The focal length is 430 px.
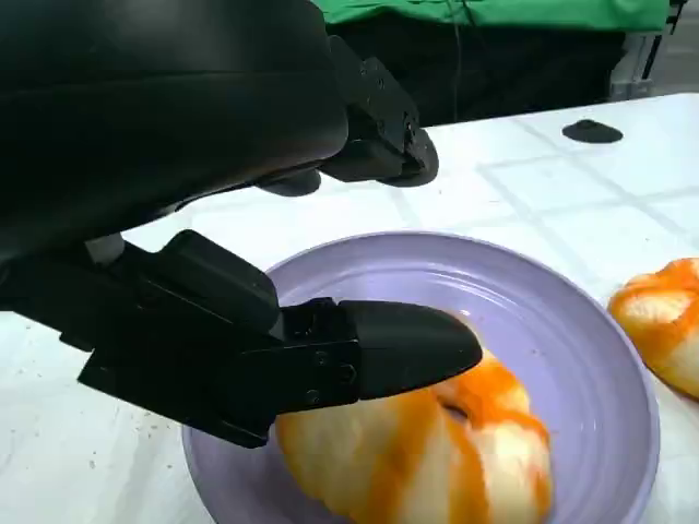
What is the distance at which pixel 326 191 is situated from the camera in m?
0.387

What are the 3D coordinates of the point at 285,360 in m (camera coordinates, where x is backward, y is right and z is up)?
(-0.098, -0.016, -0.022)

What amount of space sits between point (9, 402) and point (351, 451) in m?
0.196

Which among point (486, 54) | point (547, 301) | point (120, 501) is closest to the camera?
point (120, 501)

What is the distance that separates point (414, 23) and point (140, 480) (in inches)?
25.98

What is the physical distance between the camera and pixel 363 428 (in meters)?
0.139

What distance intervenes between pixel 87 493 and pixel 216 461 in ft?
0.220

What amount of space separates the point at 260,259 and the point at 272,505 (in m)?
0.183

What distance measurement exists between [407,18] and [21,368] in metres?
0.631

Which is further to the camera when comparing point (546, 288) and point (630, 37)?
point (630, 37)

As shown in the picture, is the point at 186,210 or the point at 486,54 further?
the point at 486,54

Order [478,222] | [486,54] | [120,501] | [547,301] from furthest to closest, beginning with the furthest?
1. [486,54]
2. [478,222]
3. [547,301]
4. [120,501]

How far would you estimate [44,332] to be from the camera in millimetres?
261

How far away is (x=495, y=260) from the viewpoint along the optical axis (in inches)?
9.80

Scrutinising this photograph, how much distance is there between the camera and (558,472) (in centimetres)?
16.7

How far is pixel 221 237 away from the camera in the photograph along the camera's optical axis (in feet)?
1.103

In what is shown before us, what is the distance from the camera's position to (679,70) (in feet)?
2.316

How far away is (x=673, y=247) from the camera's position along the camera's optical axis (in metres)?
0.290

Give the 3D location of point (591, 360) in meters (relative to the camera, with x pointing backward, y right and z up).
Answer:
(-0.197, 0.109, -0.045)

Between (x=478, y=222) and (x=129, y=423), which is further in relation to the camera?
(x=478, y=222)

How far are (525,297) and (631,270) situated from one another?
3.63 inches

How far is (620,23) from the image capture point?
645 mm

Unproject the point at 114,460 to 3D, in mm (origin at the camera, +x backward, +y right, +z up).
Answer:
(-191, -108, -89)
